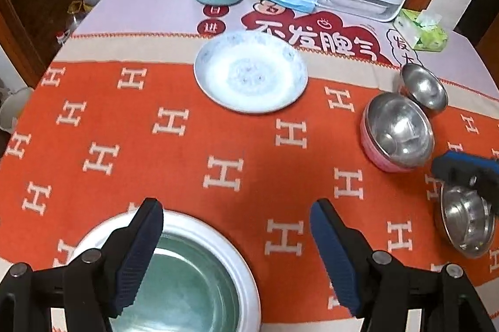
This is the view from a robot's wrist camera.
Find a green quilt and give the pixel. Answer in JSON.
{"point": null}

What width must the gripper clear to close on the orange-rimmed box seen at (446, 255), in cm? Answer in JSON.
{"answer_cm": null}

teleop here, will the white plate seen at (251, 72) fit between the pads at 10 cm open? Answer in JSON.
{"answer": false}

